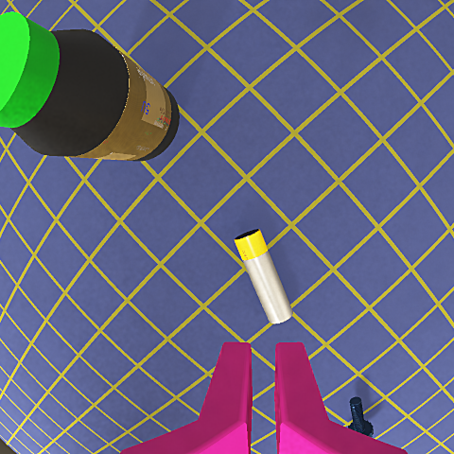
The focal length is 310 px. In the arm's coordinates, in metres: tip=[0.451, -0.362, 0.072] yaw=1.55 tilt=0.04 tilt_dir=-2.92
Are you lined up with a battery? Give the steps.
Battery: at (264, 276)
Spot straight below the gripper: (265, 285)
Gap right in the image ≈ 0.000 m
Gap up in the image ≈ 0.005 m
Image right, in the arm's axes = (cos(yaw), sin(yaw)) = (cos(1.55), sin(1.55)) = (0.021, 1.000)
Image up, in the arm's axes = (-sin(yaw), cos(yaw)) = (-1.000, 0.021)
Move = gap right × image right + gap up × image up = 0.000 × (0.021, 1.000) + 0.005 × (-1.000, 0.021) = (-0.005, 0.000) m
Goal = tip + move = (0.451, -0.362) + (-0.005, 0.000) = (0.446, -0.362) m
Length of the move = √((-0.005)² + 0.000²) = 0.005 m
Lined up (within 0.02 m)? 0.005 < 0.02, so yes
